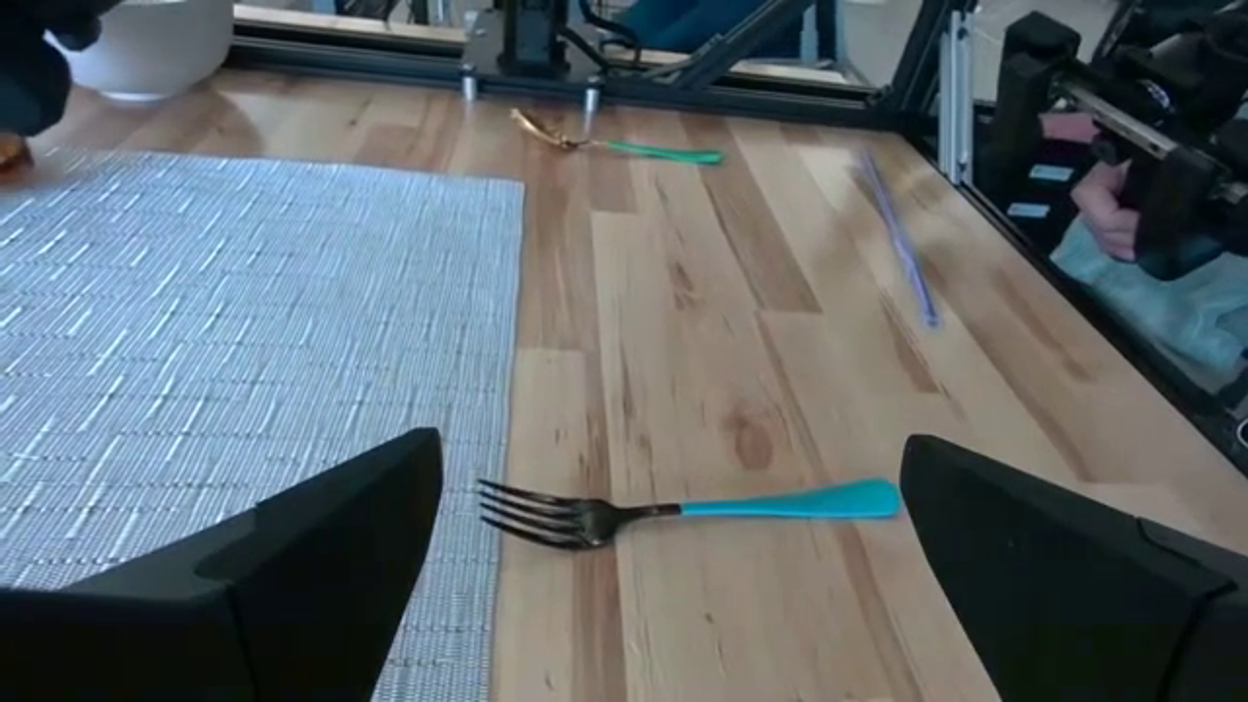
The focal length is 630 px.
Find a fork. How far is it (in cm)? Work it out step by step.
Location: (560, 523)
Edges: (482, 514), (894, 514)
Size in pixels = 894 − 482 = 412 px
Actual size ≈ 16.8 cm
Distance from the camera = focal length × actual size ÷ size in pixels = 630 × 16.8 ÷ 412 = 25.7 cm
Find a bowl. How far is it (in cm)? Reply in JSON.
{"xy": [162, 47], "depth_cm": 43.7}
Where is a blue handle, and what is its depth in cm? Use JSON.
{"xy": [855, 500], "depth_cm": 26.6}
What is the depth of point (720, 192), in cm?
48.0
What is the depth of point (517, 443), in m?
0.268
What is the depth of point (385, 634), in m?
0.086
